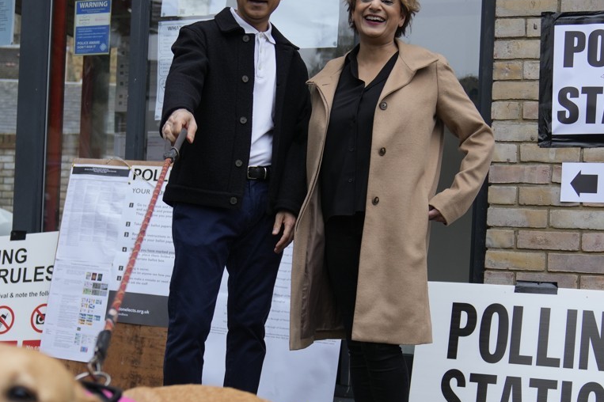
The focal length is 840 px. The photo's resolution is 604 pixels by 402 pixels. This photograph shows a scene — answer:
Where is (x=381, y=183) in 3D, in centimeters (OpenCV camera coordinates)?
(34, -8, 360)

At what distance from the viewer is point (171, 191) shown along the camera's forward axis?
3484mm

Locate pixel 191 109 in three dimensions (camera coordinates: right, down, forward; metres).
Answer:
(-0.42, -0.35, 3.28)

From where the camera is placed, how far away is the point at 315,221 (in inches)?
148

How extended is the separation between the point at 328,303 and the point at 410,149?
808 millimetres

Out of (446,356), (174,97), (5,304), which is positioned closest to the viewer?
(174,97)

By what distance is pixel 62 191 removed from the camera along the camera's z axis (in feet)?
19.0

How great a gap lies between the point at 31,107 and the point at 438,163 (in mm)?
3087

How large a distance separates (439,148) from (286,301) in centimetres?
133

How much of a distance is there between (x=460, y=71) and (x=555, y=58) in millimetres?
562

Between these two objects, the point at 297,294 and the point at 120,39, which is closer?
the point at 297,294

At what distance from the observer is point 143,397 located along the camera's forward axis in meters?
2.11

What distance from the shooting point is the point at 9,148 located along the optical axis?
6495mm

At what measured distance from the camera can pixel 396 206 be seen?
3.58 m

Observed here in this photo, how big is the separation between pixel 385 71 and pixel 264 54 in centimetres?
54

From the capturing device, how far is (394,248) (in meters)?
3.57

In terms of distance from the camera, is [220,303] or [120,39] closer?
[220,303]

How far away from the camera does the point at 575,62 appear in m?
4.48

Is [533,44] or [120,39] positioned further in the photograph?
[120,39]

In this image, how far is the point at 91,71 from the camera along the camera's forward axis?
5847 millimetres

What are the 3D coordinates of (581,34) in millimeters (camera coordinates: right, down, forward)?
(1470, -875, 4479)

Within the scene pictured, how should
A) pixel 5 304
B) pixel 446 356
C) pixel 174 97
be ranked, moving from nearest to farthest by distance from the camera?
1. pixel 174 97
2. pixel 446 356
3. pixel 5 304

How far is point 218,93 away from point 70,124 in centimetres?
262
